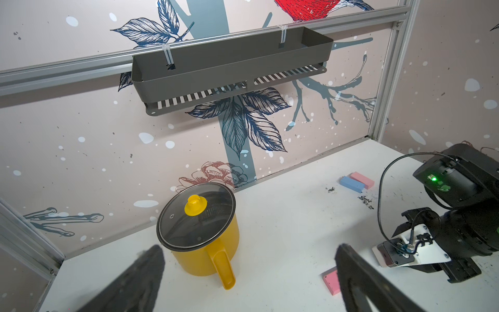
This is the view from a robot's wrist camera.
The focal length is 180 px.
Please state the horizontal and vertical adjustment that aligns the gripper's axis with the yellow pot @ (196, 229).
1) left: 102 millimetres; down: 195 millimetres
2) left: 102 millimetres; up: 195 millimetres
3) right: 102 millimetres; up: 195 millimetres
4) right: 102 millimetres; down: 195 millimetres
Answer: 1
